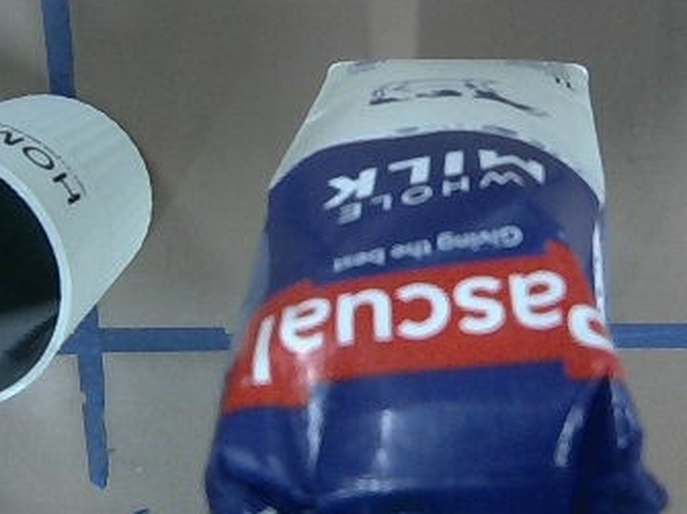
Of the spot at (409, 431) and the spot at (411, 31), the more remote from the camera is the spot at (411, 31).
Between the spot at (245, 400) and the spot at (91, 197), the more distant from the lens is the spot at (91, 197).
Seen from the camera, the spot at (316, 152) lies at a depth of 18 cm.
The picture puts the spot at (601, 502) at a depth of 12 cm.
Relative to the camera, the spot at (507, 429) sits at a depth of 12 cm.
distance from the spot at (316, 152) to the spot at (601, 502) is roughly 9 cm
